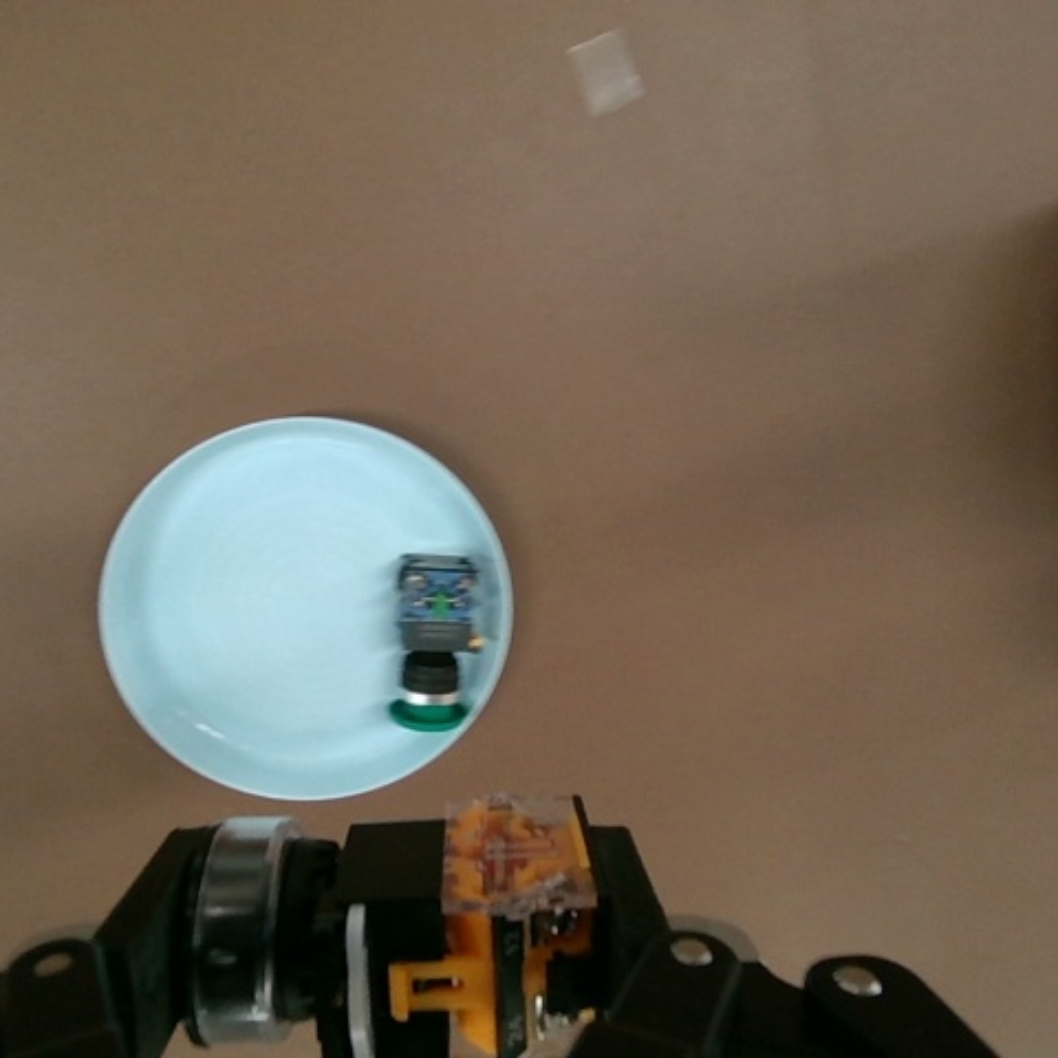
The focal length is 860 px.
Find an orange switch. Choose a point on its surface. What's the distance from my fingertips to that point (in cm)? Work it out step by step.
Where the fingertips would meet: pixel (403, 861), depth ~ 16.4 cm
Orange switch: pixel (512, 882), depth ~ 12.7 cm
Ahead = object depth - fingertip depth = 12.7 - 16.4 = -3.7 cm
Right of the fingertips ~ 1.9 cm
Down from the fingertips ~ -1.1 cm
Distance = sqrt(ahead**2 + right**2 + down**2) = sqrt((-3.7)**2 + 1.9**2 + (-1.1)**2) = 4.3 cm
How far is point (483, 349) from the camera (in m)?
0.39
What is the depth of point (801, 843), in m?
0.48
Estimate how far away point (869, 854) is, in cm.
48.4
